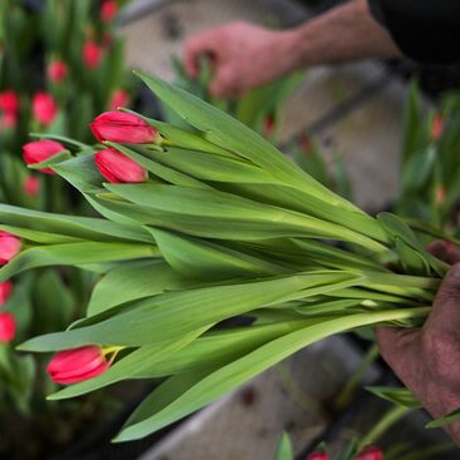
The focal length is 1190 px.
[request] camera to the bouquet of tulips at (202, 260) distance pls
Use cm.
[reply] Roughly 84 centimeters.
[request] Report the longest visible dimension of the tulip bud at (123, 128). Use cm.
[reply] Around 5 centimeters long.
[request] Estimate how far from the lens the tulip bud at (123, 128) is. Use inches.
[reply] The depth is 32 inches.
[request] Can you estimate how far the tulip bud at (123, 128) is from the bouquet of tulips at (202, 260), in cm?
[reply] Roughly 11 centimeters.
